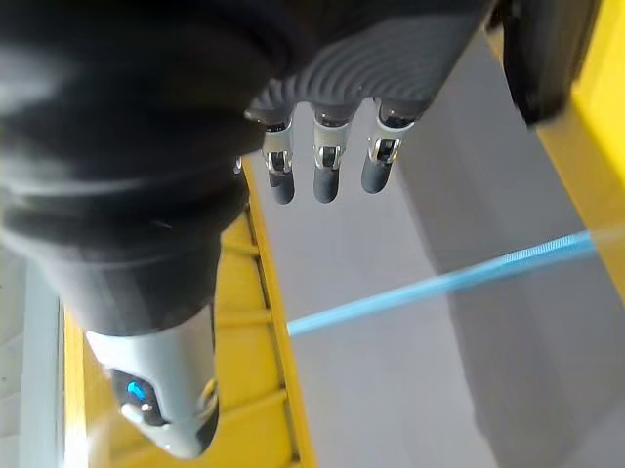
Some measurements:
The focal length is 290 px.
How far is the surface at <176, 335> from me, looking through this camera? No need to be exact.
Answer: I'd say 7 centimetres.
Does the surface at <78, 35> or the surface at <174, 305> sit farther from the camera?
Answer: The surface at <174, 305> lies farther out.
distance camera the surface at <197, 286>
No need to be exact.
Answer: I'd say 6 centimetres.
Say which is more distant from the camera: the surface at <366, 88> or the surface at <324, 127>.
Answer: Farther: the surface at <324, 127>
What is the depth value of the surface at <213, 282>? No need to be exact.
Answer: I'd estimate 7 centimetres.
